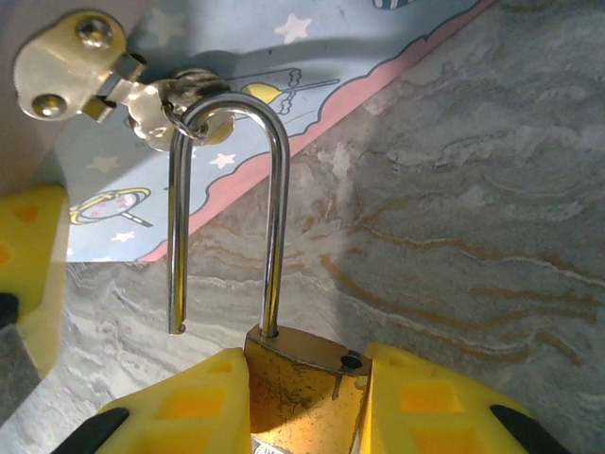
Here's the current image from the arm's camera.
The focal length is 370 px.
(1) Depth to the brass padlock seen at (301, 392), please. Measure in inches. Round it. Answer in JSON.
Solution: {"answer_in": 3}
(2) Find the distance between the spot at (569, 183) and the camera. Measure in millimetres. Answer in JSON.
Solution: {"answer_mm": 73}
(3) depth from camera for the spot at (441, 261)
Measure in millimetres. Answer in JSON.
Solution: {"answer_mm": 86}
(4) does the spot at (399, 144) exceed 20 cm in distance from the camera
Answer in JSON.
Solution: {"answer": false}
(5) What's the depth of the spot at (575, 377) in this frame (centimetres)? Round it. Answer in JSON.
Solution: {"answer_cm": 7}
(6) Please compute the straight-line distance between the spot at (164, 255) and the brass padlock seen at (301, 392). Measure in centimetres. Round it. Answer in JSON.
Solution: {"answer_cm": 9}
